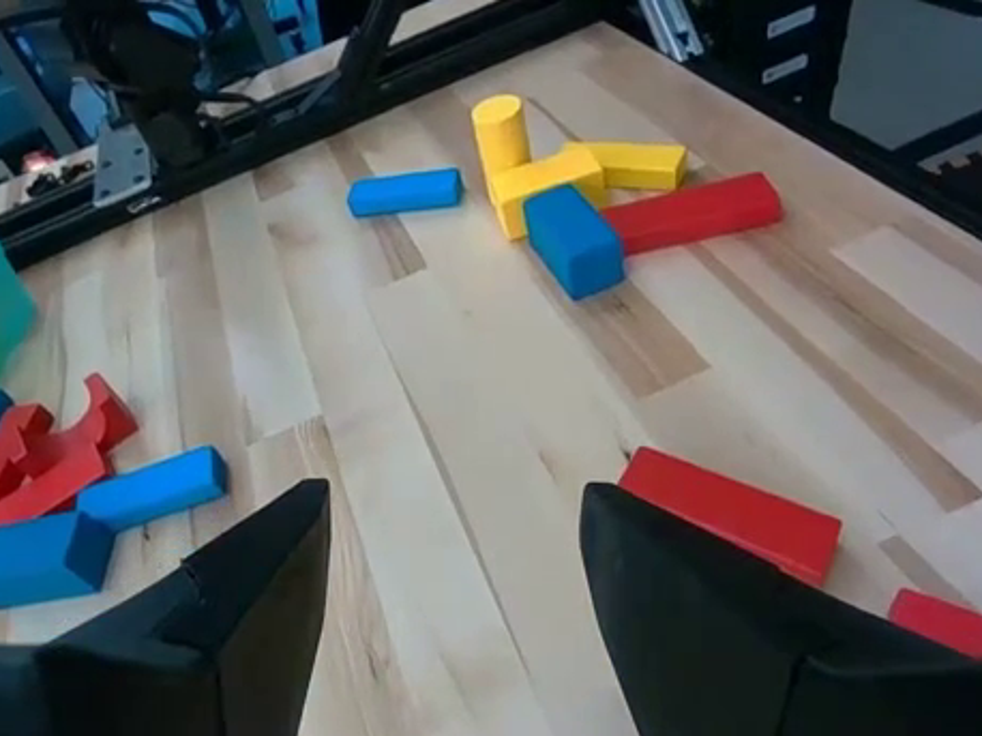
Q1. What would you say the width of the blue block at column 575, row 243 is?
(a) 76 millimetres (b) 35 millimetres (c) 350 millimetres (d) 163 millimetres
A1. b

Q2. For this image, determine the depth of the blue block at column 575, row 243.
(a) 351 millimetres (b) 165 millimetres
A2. a

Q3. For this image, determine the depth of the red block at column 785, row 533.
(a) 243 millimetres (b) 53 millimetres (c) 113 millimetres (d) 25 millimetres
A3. a

